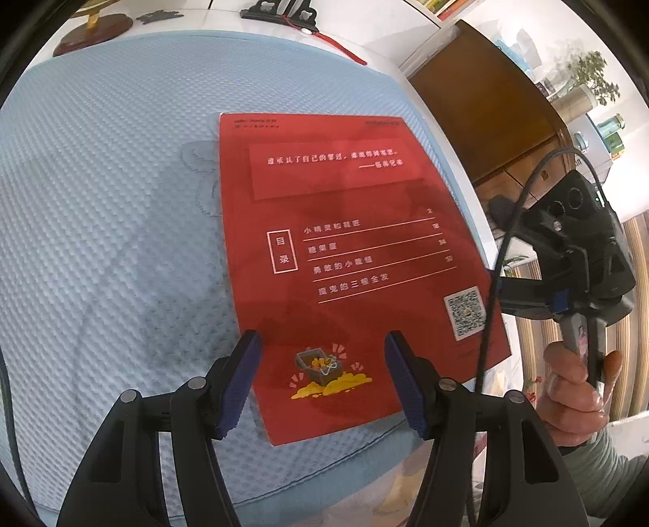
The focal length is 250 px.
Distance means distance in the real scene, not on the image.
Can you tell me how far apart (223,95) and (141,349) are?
0.659 ft

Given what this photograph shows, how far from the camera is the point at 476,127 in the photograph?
379 mm

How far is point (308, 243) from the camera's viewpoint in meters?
0.171

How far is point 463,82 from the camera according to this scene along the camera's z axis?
36.4cm

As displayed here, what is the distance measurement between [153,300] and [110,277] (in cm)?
3.0

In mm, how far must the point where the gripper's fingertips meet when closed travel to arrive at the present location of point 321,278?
46

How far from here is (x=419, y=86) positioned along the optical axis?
1.528 feet

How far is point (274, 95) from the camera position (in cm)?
18.9

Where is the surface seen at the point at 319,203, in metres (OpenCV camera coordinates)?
(-0.002, -0.051, 0.183)

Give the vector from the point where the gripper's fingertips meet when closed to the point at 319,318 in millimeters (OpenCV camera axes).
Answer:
(-1, -5, 26)

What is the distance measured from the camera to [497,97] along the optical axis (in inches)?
12.29

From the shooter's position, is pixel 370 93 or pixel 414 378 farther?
pixel 370 93

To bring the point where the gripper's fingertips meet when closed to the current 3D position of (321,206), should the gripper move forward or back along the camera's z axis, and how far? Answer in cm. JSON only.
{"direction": "forward", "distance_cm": 5.2}

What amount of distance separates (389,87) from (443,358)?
0.403 metres

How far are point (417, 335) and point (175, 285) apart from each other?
157mm

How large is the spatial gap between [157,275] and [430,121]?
46.5 centimetres

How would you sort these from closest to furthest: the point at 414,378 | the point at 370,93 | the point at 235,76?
the point at 414,378, the point at 235,76, the point at 370,93

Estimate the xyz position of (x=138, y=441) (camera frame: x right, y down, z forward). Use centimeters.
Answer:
(-6.1, 5.7, 5.2)

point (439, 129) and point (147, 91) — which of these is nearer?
point (147, 91)

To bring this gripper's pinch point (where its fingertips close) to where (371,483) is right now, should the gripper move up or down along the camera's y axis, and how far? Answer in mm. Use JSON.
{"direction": "down", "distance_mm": 134}

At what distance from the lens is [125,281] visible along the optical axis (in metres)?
0.106

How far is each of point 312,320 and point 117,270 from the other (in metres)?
0.122

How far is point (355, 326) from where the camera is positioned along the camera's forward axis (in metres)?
0.159

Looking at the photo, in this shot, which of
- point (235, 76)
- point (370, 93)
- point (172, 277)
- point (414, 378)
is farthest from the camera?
point (370, 93)

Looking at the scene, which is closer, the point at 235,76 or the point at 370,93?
the point at 235,76

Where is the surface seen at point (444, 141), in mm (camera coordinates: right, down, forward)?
(218, -231, 362)

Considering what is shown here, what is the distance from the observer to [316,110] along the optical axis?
8.21 inches
